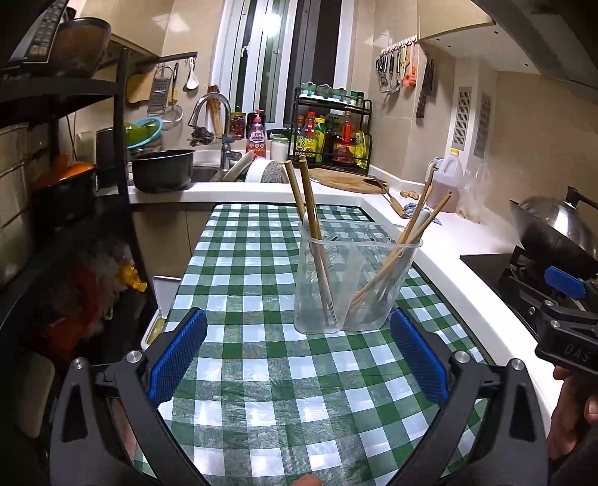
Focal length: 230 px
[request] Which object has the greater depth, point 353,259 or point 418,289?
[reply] Point 418,289, by depth.
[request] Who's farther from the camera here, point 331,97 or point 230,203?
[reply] Point 331,97 sits farther back.
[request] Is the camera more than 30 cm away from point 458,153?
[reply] Yes.
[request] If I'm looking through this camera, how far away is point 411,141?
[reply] Maybe 78.2 cm.
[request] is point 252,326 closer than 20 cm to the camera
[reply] No.
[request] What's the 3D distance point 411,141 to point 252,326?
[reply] approx 87.6 cm
